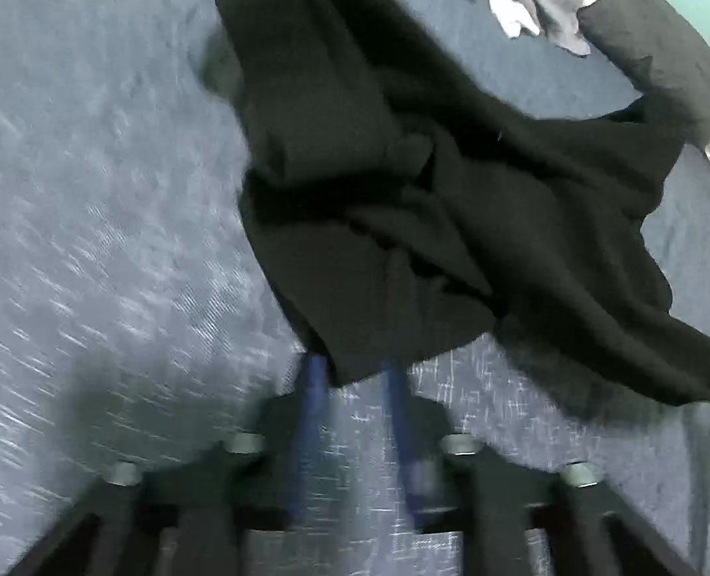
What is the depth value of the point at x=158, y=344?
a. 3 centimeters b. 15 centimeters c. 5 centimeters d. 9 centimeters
b. 15 centimeters

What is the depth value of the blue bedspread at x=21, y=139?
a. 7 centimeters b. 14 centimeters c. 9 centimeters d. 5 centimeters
b. 14 centimeters

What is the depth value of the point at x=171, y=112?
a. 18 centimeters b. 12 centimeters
a. 18 centimeters

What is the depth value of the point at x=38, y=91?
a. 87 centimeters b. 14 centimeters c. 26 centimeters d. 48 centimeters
b. 14 centimeters

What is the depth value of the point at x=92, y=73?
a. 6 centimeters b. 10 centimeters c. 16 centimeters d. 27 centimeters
c. 16 centimeters

